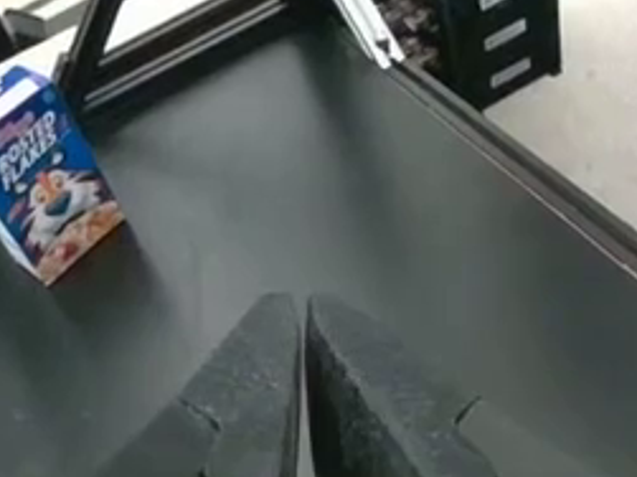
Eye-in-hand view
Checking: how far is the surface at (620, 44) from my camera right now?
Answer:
1.800 m
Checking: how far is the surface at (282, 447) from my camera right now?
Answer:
0.066 m
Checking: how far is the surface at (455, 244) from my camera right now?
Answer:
0.472 m
